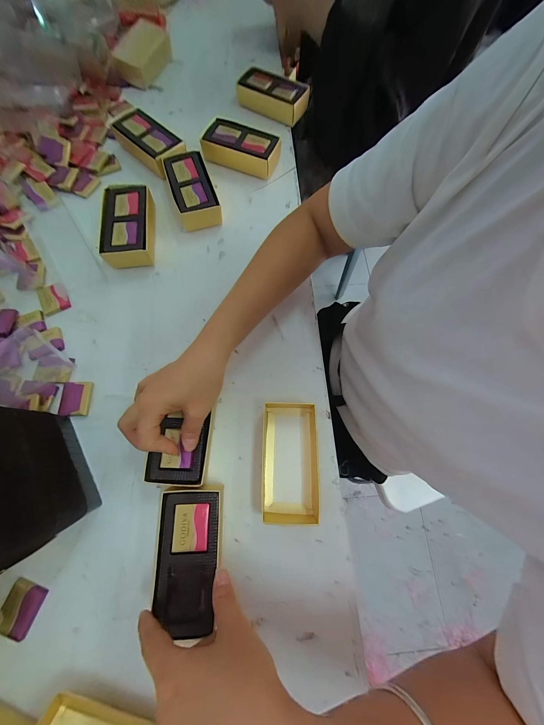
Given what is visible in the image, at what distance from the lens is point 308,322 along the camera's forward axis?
13.19 inches

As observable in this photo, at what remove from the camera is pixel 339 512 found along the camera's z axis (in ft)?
0.878

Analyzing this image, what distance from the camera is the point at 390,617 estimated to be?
0.818 metres

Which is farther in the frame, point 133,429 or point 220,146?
point 220,146

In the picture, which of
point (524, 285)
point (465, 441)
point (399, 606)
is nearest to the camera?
point (524, 285)

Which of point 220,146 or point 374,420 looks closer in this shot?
point 374,420

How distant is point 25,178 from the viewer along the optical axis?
0.384 m

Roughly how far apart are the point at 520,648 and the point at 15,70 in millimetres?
985

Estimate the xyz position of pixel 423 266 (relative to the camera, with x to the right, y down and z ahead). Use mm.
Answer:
(131, -83, 217)

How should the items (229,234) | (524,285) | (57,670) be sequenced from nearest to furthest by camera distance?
(524,285) < (57,670) < (229,234)

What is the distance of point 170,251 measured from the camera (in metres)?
0.358

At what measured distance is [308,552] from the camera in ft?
0.844

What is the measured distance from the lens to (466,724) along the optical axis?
16.4cm

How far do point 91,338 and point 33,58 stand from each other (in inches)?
21.59

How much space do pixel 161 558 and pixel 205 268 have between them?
13.30 inches

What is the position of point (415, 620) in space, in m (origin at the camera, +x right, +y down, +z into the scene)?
(0.464, 0.839, 0.811)

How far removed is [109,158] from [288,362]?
0.442 meters

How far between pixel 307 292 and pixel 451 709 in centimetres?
38.6

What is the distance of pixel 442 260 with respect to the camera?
0.201 m

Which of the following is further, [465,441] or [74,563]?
[74,563]

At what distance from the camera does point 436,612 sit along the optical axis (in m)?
0.817

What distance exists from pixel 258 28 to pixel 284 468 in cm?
89.0

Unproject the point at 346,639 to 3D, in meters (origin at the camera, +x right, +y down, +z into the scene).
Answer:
(0.070, 0.260, 0.235)
